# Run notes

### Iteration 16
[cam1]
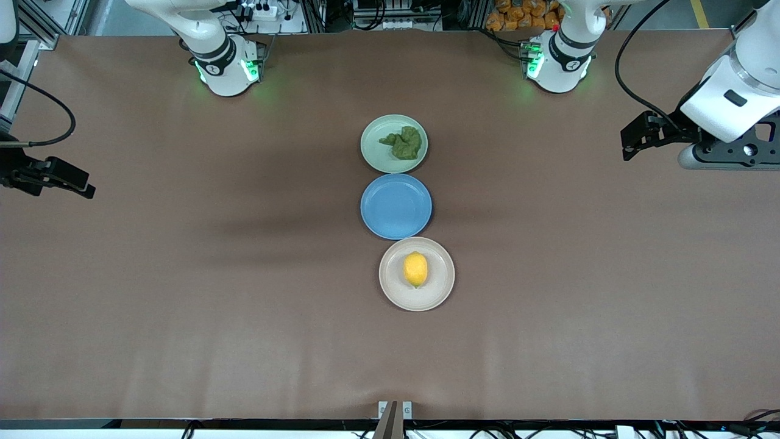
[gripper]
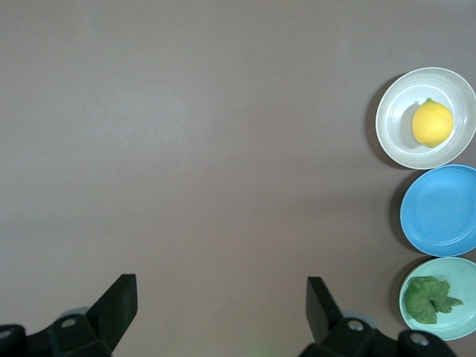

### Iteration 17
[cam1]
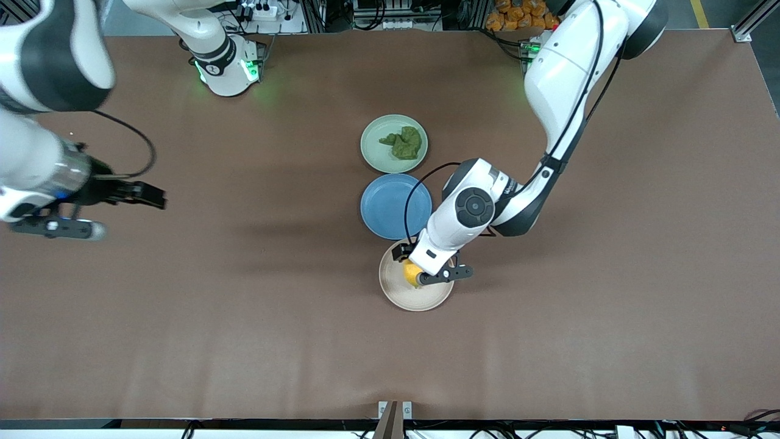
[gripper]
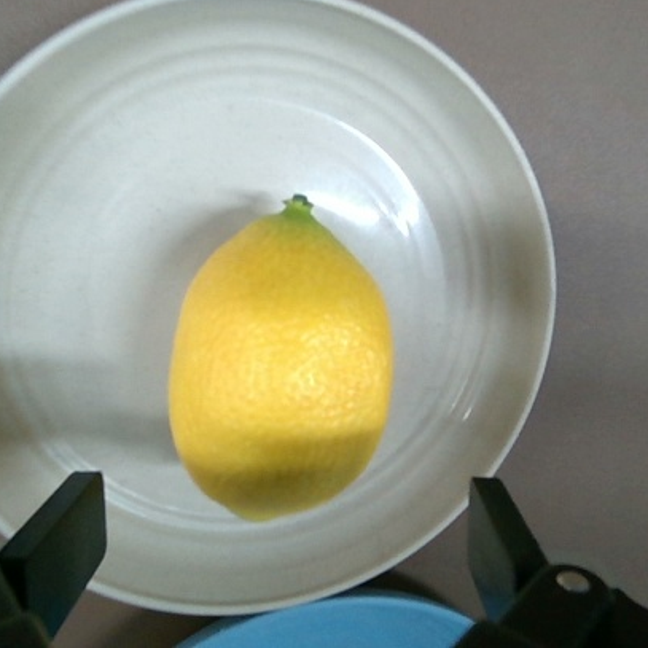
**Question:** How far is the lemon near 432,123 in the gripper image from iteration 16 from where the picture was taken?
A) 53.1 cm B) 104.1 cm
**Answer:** A

